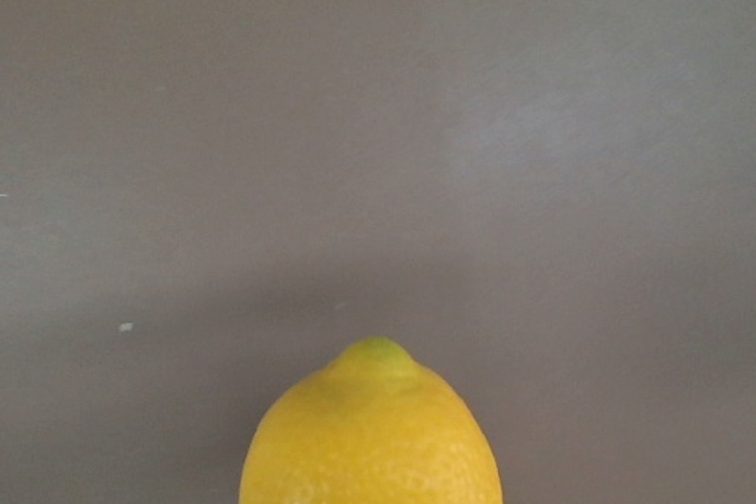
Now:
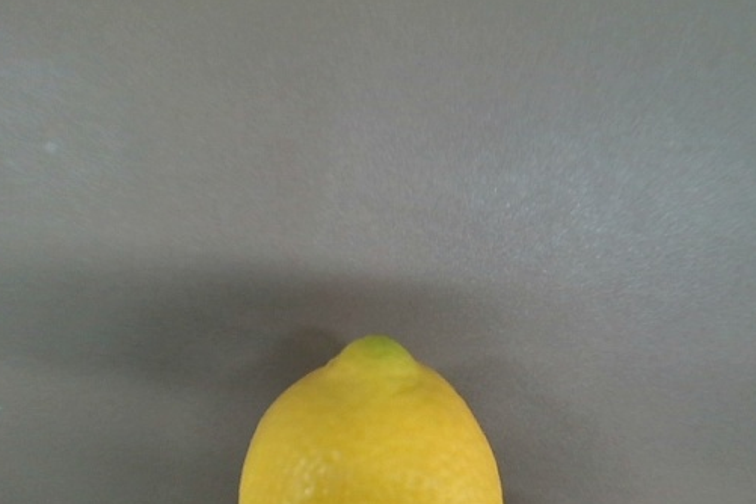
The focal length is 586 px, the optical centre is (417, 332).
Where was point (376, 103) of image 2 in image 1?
[493, 224]
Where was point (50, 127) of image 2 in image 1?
[344, 294]
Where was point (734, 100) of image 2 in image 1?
[662, 157]
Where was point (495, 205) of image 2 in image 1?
[566, 250]
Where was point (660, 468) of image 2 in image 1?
[688, 341]
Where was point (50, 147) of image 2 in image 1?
[347, 303]
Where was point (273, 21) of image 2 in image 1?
[432, 206]
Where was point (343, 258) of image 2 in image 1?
[502, 301]
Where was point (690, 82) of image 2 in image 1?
[638, 157]
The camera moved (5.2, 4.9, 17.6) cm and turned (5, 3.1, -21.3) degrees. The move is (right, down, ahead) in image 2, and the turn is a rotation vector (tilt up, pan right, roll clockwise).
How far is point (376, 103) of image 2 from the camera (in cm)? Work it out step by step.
In image 1: (493, 224)
Lens distortion: small
With the camera's turn undone = (493, 224) rotated by (-5, -3.1, 21.3) degrees = (485, 304)
Parallax in y = 304 - 103 = 201 px
Pixels from centre = 304 - 332 = -28 px
Depth = (focal length * move down - pixels from centre * move ahead) / parallax = (586 * 4.9 - (-28) * 17.6) / 201 = (2871.4 - (-492.8)) / 201 = 3364.2 / 201 = 16.7 cm
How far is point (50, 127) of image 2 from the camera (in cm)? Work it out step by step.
In image 1: (344, 294)
Lens distortion: small
With the camera's turn undone = (344, 294) rotated by (-5, -3.1, 21.3) degrees = (322, 314)
Parallax in x = 322 - 50 = 272 px
Pixels from centre = 322 - 417 = -95 px
Depth = (focal length * move right - pixels from centre * move ahead) / parallax = (586 * 5.2 - (-95) * 17.6) / 272 = (3047.2 - (-1672)) / 272 = 4719.2 / 272 = 17.3 cm
